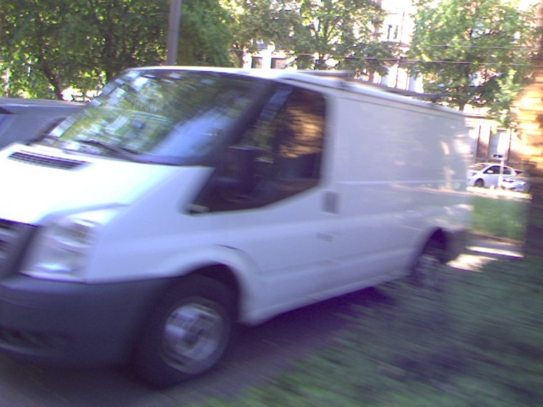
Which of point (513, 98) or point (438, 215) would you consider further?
point (513, 98)

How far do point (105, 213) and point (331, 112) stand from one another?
174cm

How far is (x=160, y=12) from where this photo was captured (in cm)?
1878

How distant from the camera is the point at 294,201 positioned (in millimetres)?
4091

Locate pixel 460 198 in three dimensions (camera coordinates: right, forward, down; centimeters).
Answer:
(203, 605, -5)

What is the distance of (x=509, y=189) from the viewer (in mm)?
26529

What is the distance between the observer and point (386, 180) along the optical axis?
16.1 feet

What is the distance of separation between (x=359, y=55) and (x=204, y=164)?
30.7m

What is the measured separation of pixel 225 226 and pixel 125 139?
775 millimetres

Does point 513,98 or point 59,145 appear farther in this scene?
point 513,98

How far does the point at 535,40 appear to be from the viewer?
4.34m

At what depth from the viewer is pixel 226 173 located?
354cm

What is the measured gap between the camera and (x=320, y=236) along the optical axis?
4284 millimetres

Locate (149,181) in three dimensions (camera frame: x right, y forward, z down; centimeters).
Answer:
(-66, 342, -12)

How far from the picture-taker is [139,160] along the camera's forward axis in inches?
140

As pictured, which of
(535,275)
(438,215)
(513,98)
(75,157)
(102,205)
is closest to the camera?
(102,205)

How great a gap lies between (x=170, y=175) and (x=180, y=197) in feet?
0.42

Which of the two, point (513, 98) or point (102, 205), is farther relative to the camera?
point (513, 98)

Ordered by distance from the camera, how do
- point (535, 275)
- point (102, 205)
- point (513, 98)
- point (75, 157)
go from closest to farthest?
point (102, 205) < point (75, 157) < point (535, 275) < point (513, 98)

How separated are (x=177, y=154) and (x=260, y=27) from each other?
90.4ft

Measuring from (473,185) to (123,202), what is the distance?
4.24m

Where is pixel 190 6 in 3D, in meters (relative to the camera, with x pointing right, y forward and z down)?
(-2.40, 18.05, -5.75)

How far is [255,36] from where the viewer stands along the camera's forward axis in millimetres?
31799
